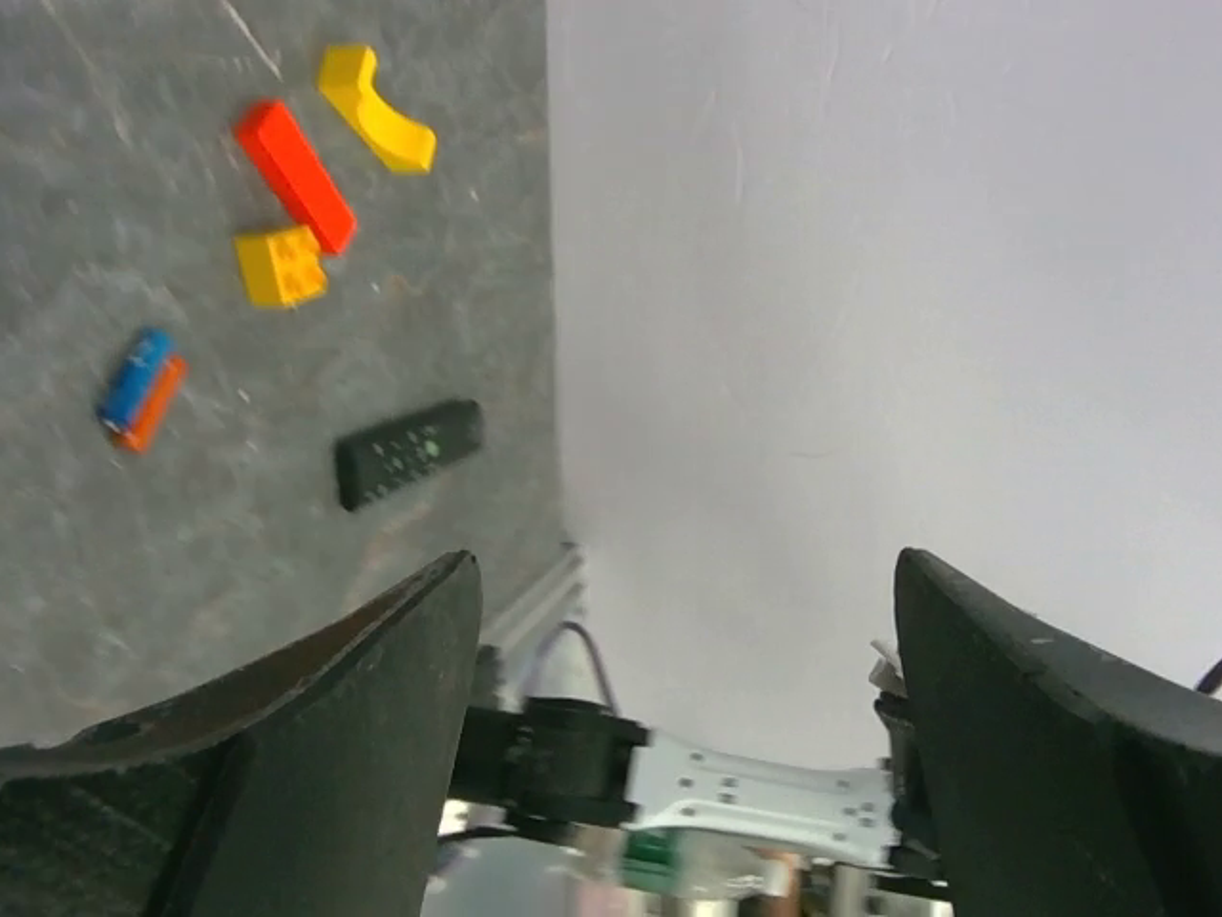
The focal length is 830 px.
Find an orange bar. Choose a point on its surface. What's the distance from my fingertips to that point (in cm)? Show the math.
Where the fingertips would meet: pixel (684, 564), depth ≈ 14.9 cm
Orange bar: pixel (132, 438), depth ≈ 32.4 cm
Forward = object depth − fingertip depth = 32.4 − 14.9 = 17.5 cm
Right of the fingertips ≈ -22.1 cm
Down from the fingertips ≈ -2.8 cm
Total distance = √(forward² + right² + down²) = √(17.5² + (-22.1)² + (-2.8)²) = 28.3 cm
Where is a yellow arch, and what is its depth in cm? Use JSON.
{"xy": [398, 138], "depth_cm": 47.3}
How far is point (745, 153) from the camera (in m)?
0.726
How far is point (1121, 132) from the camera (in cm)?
65.5
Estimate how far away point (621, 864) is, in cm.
84.5
